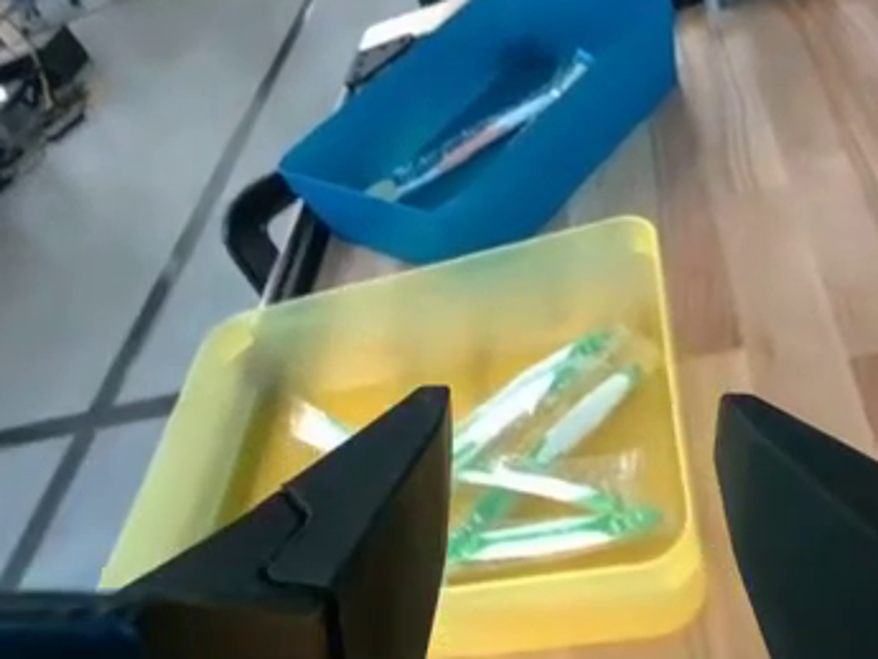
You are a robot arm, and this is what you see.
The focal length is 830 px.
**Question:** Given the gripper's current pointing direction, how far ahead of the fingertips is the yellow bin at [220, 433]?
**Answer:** Approximately 0.297 m

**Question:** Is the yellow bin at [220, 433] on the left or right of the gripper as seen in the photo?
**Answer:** Left

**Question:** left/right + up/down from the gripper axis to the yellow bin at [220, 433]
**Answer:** Left by 0.171 m and down by 0.165 m

